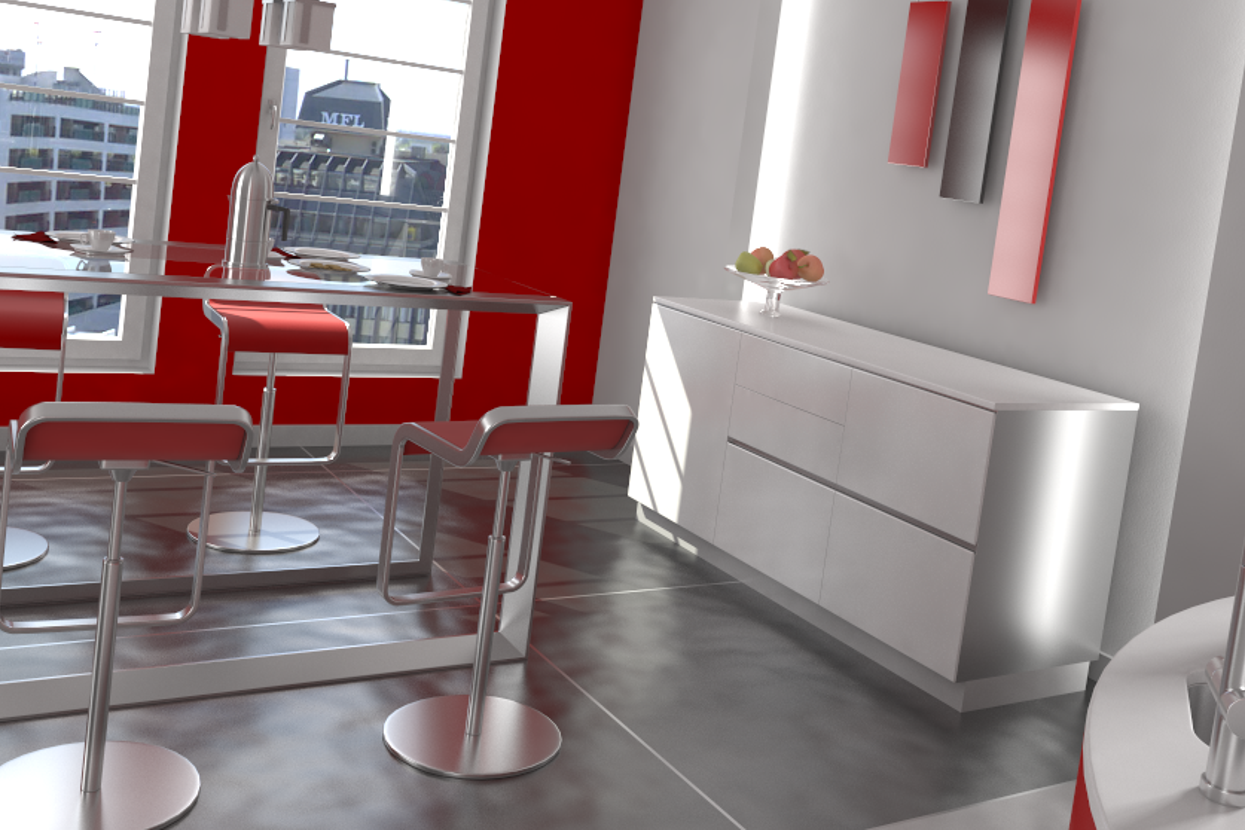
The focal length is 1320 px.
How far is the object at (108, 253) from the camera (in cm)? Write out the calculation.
Endpoints: (71, 249), (132, 252)
Actual span ~ 15.3 cm
Span in pixels = sqrt((132 - 71)**2 + (252 - 249)**2) = 61 px
Depth = focal length * actual span / span in pixels = 1320 * 15.3 / 61 = 331.1 cm
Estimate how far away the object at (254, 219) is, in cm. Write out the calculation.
Endpoints: (255, 156), (243, 269)
Actual span ~ 29.6 cm
Span in pixels = sqrt((255 - 243)**2 + (269 - 156)**2) = 114 px
Depth = focal length * actual span / span in pixels = 1320 * 29.6 / 114 = 342.7 cm
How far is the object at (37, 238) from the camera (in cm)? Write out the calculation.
Endpoints: (12, 237), (58, 244)
Actual span ~ 11.8 cm
Span in pixels = sqrt((58 - 12)**2 + (244 - 237)**2) = 47 px
Depth = focal length * actual span / span in pixels = 1320 * 11.8 / 47 = 331.4 cm
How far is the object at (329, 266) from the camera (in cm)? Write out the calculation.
Endpoints: (296, 265), (371, 269)
Actual span ~ 20.2 cm
Span in pixels = sqrt((371 - 296)**2 + (269 - 265)**2) = 75 px
Depth = focal length * actual span / span in pixels = 1320 * 20.2 / 75 = 355.5 cm
